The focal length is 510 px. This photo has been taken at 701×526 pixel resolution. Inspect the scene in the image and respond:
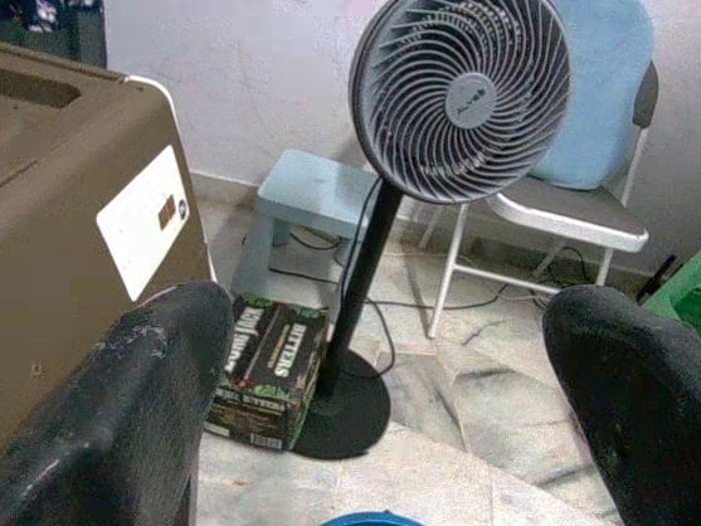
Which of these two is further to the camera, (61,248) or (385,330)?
(385,330)

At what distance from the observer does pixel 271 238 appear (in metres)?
1.127

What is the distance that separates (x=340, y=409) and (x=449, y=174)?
1.842 feet

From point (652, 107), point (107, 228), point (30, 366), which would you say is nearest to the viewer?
point (30, 366)

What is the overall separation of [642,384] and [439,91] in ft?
1.787

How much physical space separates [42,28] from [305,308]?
612 millimetres

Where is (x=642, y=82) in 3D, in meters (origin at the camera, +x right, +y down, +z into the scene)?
(0.691, -0.427, 1.209)

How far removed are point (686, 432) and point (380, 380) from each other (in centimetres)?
104.3

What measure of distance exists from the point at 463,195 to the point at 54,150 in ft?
1.589

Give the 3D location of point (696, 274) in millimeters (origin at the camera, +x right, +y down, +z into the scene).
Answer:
(748, 26, 1090)

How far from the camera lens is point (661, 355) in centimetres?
6.8

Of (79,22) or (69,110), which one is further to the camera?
(79,22)

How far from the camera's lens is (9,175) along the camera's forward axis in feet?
0.684

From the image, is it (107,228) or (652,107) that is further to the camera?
(652,107)

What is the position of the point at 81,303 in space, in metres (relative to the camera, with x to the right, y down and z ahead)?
(-0.118, 0.018, 0.224)

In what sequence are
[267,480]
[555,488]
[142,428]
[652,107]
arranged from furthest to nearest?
1. [652,107]
2. [555,488]
3. [267,480]
4. [142,428]

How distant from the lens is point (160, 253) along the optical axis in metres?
0.296

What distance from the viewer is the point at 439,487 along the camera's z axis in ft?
3.056

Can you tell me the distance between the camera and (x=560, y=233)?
43.21 inches

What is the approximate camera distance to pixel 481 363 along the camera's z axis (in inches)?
48.22

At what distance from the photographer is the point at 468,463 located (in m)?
0.988

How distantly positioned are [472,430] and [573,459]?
0.228 meters

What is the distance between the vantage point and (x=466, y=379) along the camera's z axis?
1.169 metres
